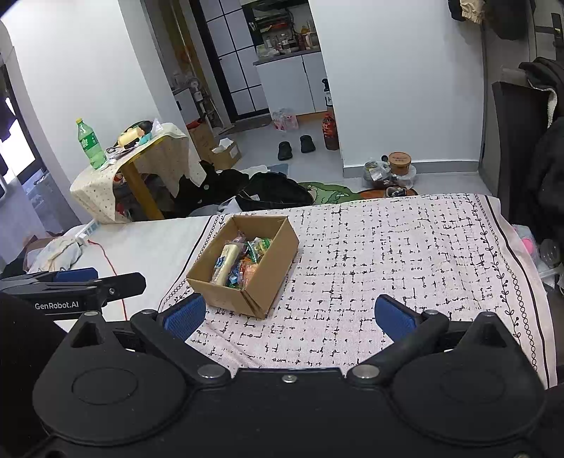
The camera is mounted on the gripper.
Question: Let me know the depth of point 114,207.
Answer: 0.856 m.

Question: Could you tell me how far apart the open cardboard box seen at 279,268 and the patterned cloth seen at 388,254 really are?
Answer: 0.230 m.

Question: Which is nearest the camera out of the open cardboard box seen at 279,268 and point 79,159?
Answer: The open cardboard box seen at 279,268.

Question: What's the z-distance of the patterned cloth seen at 388,254 from the camera?
Answer: 0.526 m.

